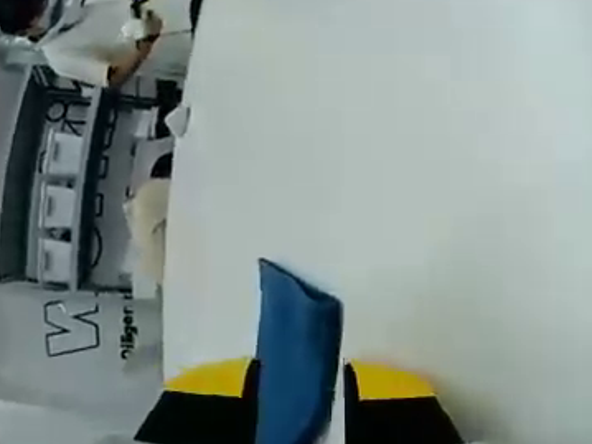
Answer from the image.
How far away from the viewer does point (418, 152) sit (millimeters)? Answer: Somewhere near 117 mm.
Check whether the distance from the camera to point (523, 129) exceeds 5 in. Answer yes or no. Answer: no
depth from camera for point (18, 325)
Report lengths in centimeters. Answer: About 168 cm.
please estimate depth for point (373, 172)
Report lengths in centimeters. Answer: Around 14 cm.
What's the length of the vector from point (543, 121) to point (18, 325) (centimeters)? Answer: 258 cm or so.
